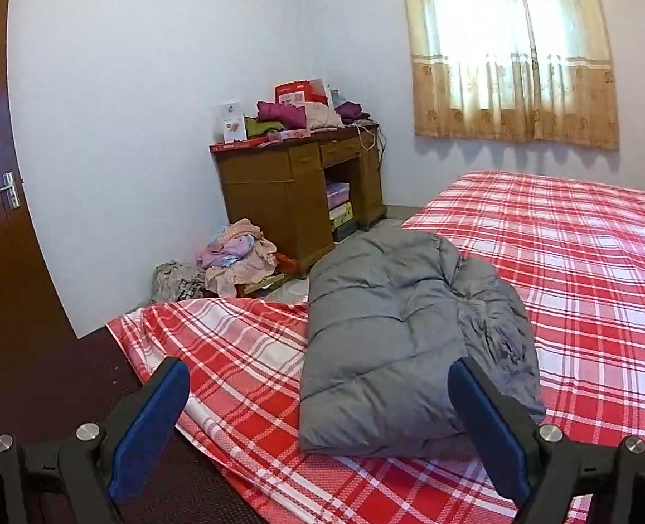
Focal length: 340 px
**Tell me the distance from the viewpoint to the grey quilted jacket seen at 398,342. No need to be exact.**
0.3 m.

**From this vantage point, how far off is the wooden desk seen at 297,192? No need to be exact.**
1.8 m.

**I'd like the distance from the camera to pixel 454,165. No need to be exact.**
2.3 m.

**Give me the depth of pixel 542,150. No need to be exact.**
1.9 m.

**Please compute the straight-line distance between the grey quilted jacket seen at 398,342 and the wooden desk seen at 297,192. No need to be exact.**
1.6 m.

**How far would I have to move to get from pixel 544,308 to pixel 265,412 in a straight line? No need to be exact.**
0.4 m.

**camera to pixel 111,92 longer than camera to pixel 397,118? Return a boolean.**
False

